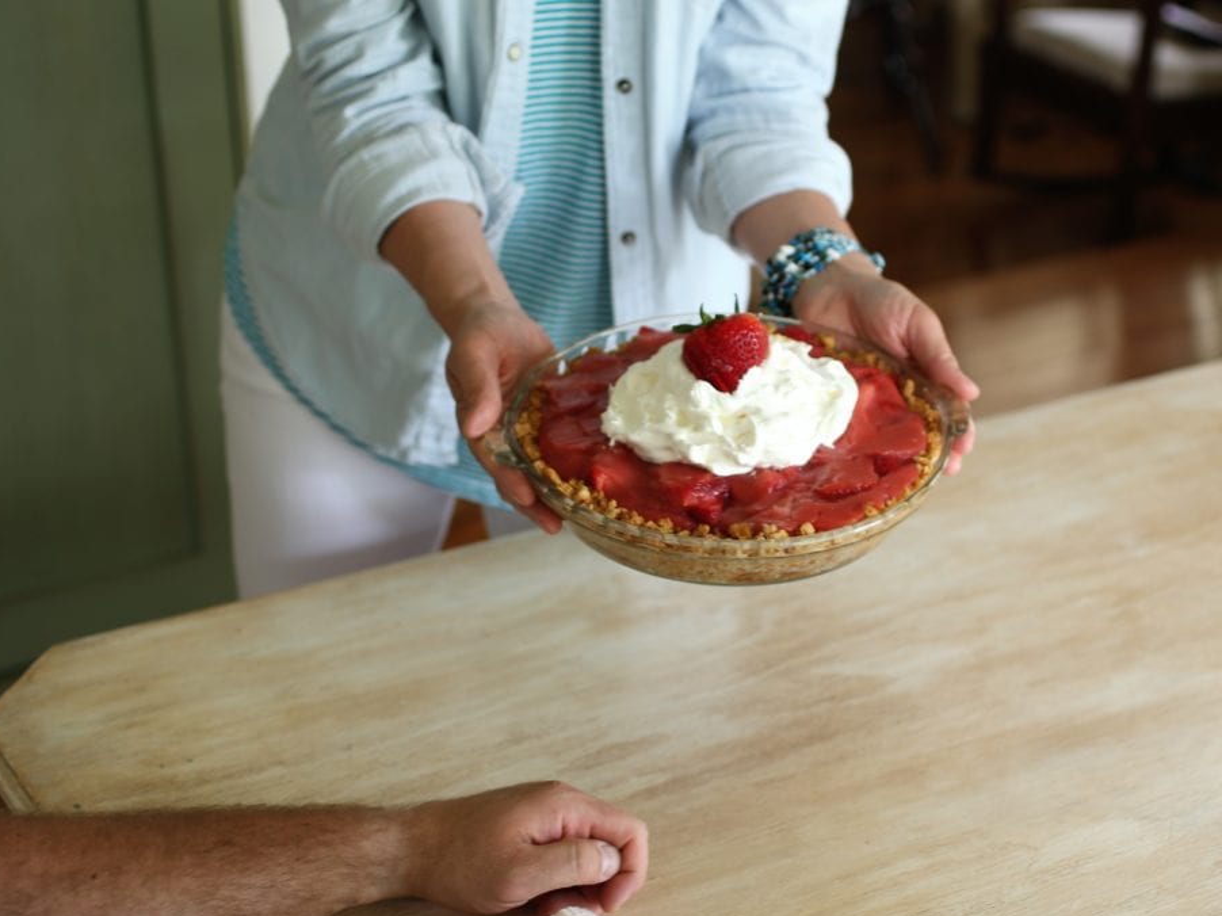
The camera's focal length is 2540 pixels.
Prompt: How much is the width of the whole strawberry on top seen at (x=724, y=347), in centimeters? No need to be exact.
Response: I'd estimate 5 centimeters.

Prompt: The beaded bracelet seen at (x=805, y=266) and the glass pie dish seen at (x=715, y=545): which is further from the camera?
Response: The beaded bracelet, it's more distant.

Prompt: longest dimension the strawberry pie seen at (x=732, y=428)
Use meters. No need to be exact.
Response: It measures roughly 0.23 meters.

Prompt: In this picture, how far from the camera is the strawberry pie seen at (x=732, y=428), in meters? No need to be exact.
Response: Close to 1.35 meters.

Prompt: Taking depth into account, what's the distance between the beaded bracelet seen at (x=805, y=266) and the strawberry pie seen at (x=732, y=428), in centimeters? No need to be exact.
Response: Estimated: 20 centimeters.

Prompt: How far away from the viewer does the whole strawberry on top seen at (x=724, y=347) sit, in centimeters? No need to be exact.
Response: 137 centimeters or so.

